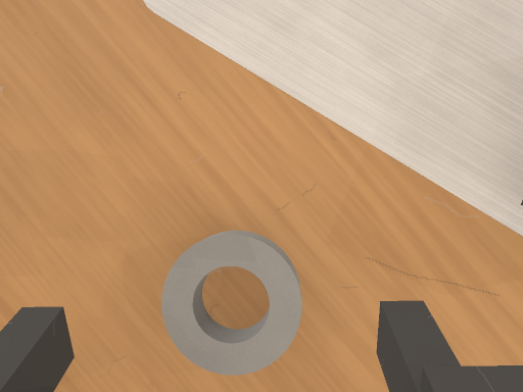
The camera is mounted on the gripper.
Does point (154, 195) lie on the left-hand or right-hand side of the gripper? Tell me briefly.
Left.
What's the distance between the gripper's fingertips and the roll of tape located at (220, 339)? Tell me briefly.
Around 5.6 cm, I'd say.
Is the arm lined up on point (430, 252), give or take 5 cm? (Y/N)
N
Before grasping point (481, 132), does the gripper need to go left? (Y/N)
N
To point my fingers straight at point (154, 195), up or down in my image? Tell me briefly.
Up, toward point (154, 195).
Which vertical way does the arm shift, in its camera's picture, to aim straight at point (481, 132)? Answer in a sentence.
Camera frame says up.
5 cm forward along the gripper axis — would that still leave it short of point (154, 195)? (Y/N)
Y
